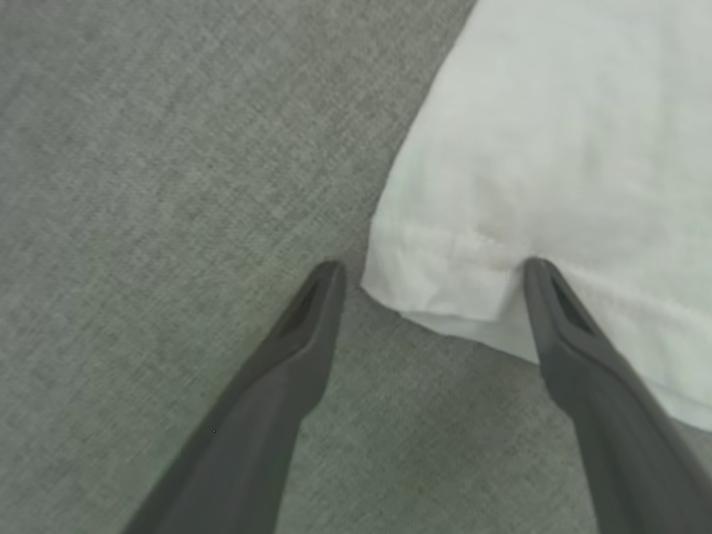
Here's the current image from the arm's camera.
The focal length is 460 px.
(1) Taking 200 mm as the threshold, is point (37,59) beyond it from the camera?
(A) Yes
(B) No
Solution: B
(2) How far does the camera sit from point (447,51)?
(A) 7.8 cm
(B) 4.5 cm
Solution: A
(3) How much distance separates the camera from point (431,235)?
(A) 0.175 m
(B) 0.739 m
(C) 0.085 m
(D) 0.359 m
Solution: C
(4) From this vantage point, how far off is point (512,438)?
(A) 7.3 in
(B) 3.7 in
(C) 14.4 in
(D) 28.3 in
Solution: B
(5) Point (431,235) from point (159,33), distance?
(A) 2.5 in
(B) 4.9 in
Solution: A
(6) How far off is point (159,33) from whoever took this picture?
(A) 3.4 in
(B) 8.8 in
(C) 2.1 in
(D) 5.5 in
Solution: A
